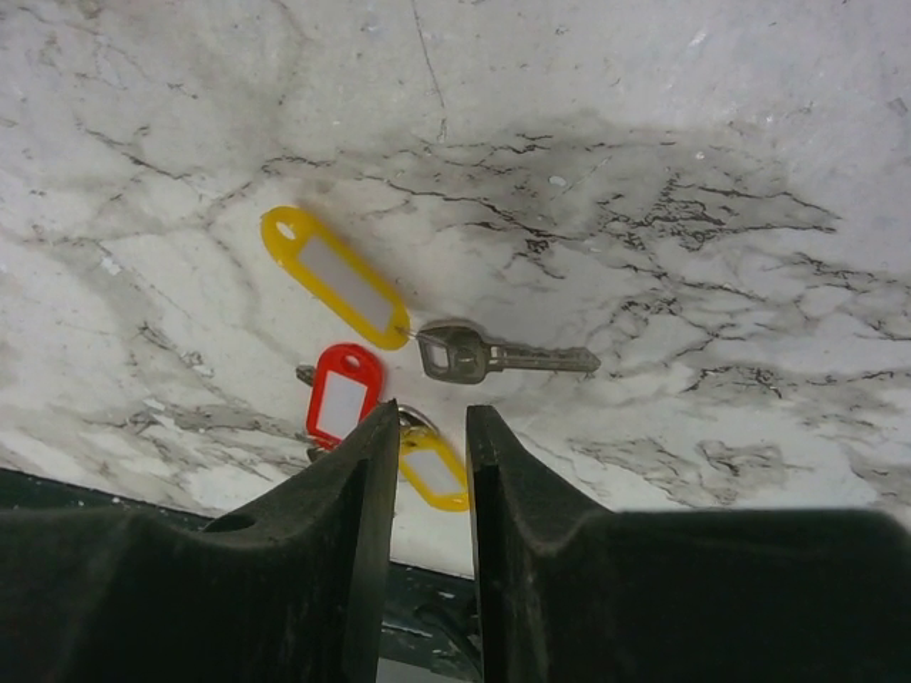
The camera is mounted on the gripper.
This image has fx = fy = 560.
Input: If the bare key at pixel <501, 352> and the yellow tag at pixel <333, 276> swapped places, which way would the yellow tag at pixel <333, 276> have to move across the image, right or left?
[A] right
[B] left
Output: A
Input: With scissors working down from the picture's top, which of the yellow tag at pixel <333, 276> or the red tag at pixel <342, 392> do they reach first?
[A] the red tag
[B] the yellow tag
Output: B
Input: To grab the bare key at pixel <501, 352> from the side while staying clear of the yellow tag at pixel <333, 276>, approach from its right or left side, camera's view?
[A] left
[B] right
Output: B
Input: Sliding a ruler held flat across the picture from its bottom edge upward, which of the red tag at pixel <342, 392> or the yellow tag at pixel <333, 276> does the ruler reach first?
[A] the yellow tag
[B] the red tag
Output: B
